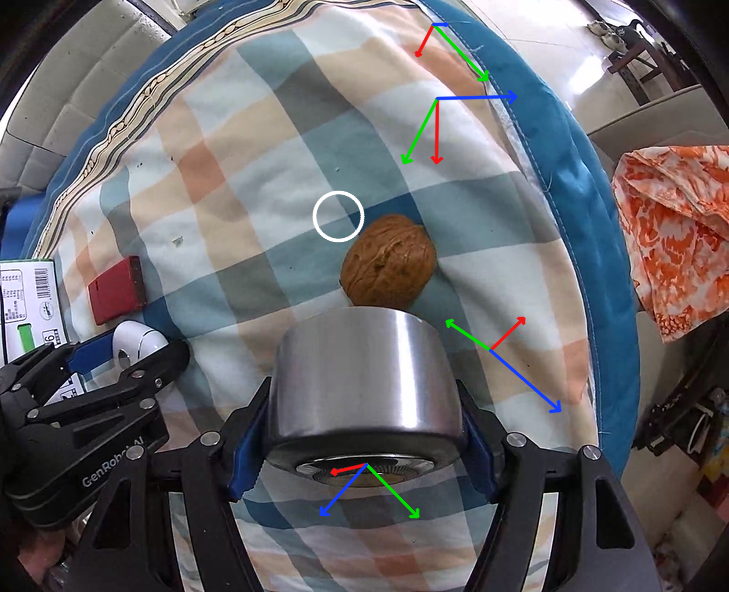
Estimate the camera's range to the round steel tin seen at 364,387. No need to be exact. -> 77 mm.
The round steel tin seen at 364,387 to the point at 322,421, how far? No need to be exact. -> 15 mm.
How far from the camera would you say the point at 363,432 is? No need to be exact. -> 70 mm.
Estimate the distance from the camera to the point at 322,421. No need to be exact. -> 73 mm.
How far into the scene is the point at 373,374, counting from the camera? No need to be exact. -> 79 mm.
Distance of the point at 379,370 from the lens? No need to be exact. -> 80 mm.
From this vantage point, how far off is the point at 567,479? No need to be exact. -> 60 mm.
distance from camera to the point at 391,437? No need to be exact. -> 72 mm.
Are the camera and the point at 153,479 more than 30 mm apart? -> Yes.
